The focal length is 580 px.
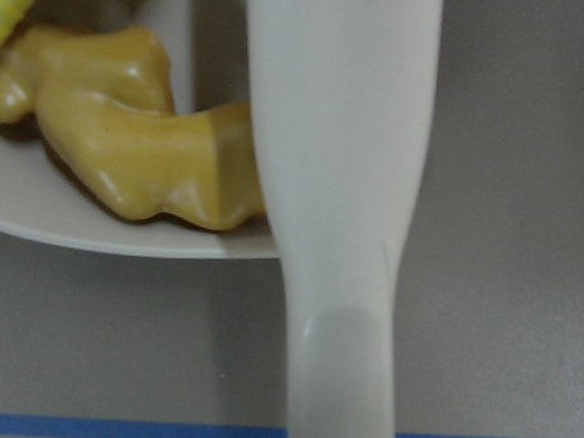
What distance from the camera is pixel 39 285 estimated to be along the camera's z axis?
225 millimetres

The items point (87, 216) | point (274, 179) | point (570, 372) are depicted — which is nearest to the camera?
point (274, 179)

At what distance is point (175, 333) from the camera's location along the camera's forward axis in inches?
8.86

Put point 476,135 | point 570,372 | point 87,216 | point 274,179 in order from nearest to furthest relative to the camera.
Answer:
point 274,179 → point 87,216 → point 476,135 → point 570,372

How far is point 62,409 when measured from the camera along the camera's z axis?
0.788 ft

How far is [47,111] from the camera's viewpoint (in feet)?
0.559

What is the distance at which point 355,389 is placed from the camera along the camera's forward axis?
0.403 feet

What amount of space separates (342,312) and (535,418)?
13.5 centimetres

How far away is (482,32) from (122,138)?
0.381 ft

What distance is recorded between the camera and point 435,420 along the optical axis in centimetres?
22.4

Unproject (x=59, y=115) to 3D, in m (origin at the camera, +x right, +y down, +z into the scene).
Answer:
(-0.068, -0.030, 0.169)

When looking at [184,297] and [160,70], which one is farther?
[184,297]

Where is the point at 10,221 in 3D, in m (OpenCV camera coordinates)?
(-0.077, 0.001, 0.158)

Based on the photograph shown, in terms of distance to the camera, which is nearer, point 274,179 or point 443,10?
point 274,179

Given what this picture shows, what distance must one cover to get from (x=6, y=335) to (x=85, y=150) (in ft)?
0.353

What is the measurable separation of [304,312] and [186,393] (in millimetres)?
125

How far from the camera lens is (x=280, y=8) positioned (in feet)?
0.395

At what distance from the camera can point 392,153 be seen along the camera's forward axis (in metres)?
0.124

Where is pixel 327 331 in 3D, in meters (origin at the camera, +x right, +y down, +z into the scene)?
(0.007, 0.024, 0.124)

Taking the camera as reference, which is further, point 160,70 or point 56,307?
point 56,307

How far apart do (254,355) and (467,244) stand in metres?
0.089

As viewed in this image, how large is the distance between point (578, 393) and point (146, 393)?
0.162 m

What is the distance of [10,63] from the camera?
0.174 metres
